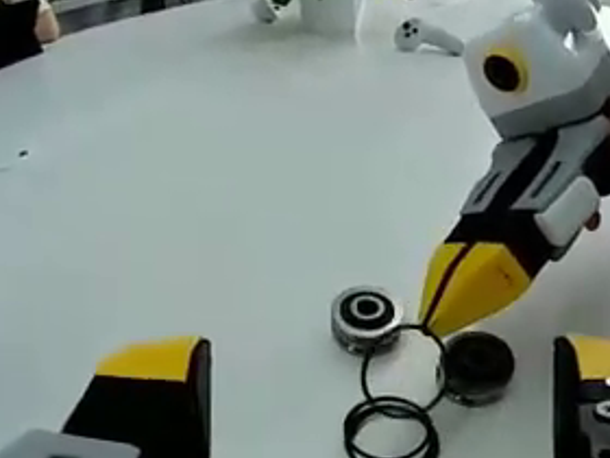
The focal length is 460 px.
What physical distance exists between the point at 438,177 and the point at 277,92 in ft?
0.944

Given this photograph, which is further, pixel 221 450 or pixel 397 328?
pixel 397 328

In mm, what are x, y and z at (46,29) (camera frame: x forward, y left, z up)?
(906, 643, 421)

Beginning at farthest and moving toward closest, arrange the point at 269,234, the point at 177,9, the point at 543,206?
1. the point at 177,9
2. the point at 269,234
3. the point at 543,206

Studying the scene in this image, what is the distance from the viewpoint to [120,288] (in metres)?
0.316

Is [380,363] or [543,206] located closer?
[543,206]

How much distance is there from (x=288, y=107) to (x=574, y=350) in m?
0.513

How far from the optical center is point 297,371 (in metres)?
0.260

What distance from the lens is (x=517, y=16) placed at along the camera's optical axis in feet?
0.662

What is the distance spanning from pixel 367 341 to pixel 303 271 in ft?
0.283

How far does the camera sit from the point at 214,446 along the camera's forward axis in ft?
0.728

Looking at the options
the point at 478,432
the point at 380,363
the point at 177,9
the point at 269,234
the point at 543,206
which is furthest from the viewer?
the point at 177,9

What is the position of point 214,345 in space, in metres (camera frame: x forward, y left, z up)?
(0.277, 0.057, -0.073)

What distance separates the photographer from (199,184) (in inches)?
16.77

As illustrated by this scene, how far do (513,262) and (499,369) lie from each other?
7.5 cm

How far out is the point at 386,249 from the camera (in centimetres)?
34.2

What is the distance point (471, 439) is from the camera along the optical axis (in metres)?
0.214

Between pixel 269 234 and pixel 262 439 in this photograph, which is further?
pixel 269 234

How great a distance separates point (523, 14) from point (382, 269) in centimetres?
19.6

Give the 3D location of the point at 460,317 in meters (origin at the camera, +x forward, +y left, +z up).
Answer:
(0.195, -0.067, -0.041)

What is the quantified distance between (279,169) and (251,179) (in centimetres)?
3.2

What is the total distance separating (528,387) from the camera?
23.4cm

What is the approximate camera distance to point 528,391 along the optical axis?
231 mm
